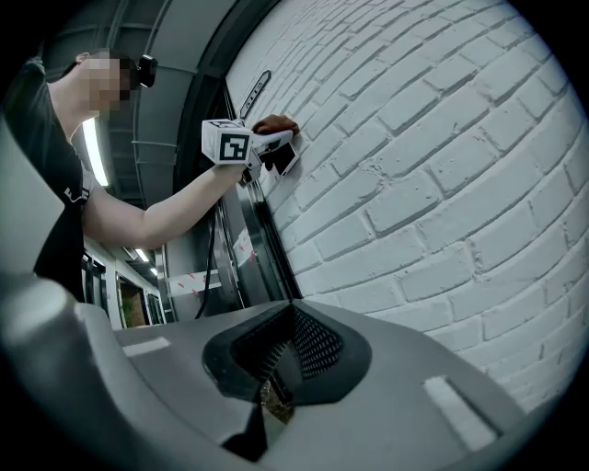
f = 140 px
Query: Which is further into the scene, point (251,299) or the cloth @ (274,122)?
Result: Point (251,299)
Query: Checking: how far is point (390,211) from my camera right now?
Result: About 20.1 cm
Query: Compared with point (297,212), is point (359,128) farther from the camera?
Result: No
